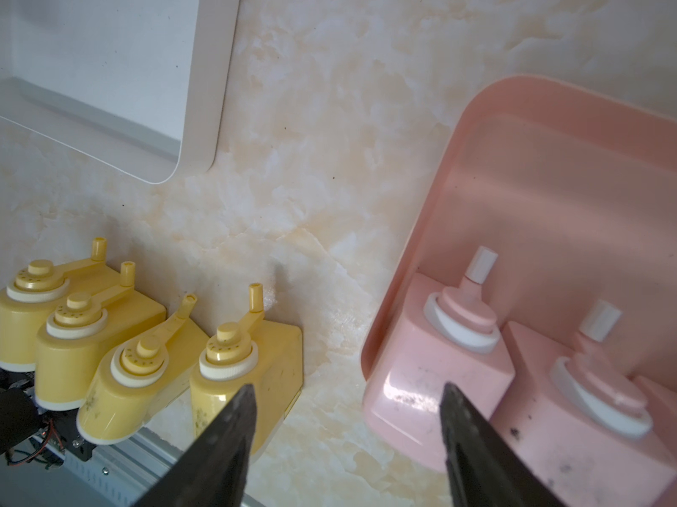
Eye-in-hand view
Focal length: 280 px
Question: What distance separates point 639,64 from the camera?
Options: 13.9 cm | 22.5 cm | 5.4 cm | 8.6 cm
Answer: 13.9 cm

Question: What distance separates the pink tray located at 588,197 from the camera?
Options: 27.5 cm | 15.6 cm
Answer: 15.6 cm

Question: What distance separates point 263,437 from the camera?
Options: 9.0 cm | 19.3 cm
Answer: 19.3 cm

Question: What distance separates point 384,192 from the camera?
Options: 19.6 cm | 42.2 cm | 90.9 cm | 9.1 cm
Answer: 19.6 cm

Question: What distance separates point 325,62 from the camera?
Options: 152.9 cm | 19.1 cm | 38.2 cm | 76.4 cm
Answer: 19.1 cm

